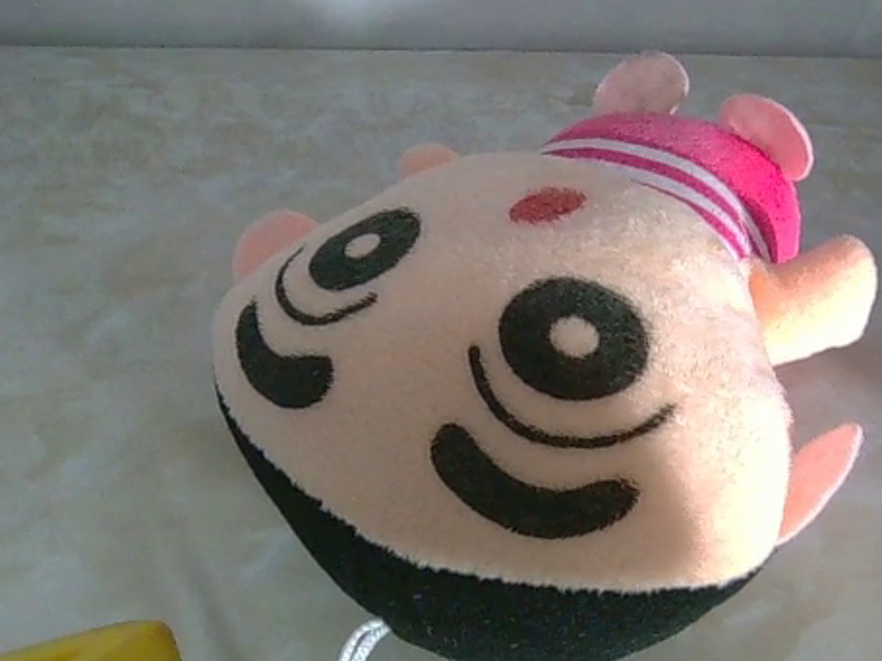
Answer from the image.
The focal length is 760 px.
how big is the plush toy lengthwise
~0.144 meters
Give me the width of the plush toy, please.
~0.099 meters
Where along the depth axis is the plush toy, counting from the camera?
~0.116 meters
